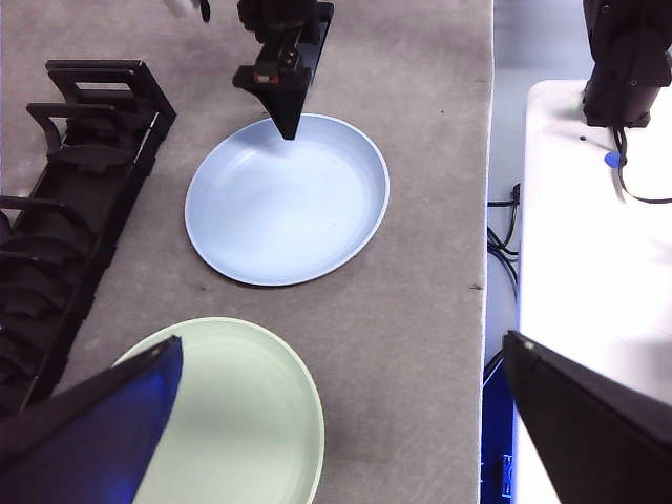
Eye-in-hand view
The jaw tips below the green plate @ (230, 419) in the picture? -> no
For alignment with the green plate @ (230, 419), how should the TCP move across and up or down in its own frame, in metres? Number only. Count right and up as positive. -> (-0.091, -0.187)
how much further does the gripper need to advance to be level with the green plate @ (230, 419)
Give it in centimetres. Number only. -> 19.6
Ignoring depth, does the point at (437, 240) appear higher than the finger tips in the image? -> yes
